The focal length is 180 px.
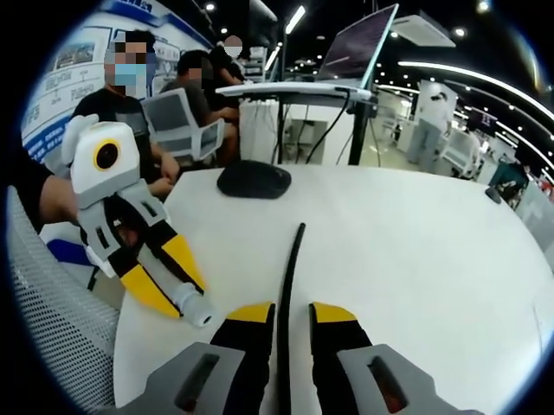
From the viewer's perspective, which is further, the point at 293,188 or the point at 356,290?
the point at 293,188

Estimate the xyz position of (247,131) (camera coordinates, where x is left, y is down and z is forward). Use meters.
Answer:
(0.319, -0.711, 1.447)

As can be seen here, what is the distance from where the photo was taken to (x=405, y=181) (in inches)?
12.05

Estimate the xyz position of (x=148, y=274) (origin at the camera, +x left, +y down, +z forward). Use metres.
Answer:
(0.095, 0.042, 0.097)

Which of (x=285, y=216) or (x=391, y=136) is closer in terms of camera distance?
(x=285, y=216)

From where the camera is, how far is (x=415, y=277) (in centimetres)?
13.7

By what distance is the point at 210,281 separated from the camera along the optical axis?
13.2 cm

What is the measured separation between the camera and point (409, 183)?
300 millimetres

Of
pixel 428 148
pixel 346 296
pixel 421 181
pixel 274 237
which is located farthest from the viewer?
pixel 428 148

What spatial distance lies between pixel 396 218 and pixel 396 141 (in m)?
4.15

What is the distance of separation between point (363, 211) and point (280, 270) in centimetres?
13.4

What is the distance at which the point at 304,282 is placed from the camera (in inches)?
5.43

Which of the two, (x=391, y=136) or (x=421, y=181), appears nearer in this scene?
(x=421, y=181)

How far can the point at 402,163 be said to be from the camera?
101.23 inches

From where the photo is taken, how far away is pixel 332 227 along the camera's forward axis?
19.0cm

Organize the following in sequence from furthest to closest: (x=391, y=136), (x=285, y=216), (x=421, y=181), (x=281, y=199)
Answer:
(x=391, y=136) → (x=421, y=181) → (x=281, y=199) → (x=285, y=216)

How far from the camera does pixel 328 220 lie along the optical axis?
20.1 cm

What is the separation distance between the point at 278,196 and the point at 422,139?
3.40 metres

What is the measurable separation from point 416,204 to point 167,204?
14.70 inches

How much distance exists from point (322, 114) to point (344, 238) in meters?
1.62

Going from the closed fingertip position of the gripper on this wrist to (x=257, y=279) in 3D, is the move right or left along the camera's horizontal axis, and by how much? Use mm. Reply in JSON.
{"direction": "left", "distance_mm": 25}

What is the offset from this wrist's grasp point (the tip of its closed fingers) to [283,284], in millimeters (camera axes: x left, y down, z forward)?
(5, -7, 10)

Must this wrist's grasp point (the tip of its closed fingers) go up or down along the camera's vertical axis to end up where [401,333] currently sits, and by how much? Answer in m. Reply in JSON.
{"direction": "down", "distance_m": 0.030}

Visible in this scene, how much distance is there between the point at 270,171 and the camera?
0.757 ft

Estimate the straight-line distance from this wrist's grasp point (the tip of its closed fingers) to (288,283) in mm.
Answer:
12

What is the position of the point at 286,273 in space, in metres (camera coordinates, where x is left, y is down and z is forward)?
(-0.002, 0.048, 0.141)

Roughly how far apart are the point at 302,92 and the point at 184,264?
29.8 centimetres
